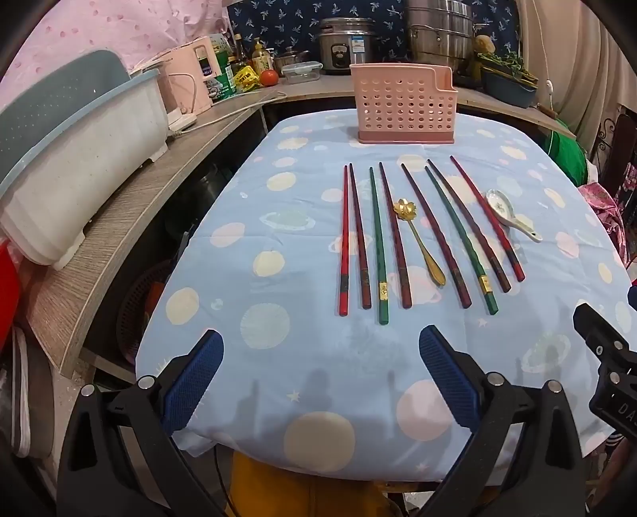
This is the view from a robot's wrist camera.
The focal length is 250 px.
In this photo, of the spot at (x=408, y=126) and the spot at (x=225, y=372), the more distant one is the spot at (x=408, y=126).
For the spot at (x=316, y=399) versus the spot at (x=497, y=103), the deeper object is the spot at (x=497, y=103).
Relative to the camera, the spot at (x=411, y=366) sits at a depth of 7 in.
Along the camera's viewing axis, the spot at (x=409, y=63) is 27 in out.
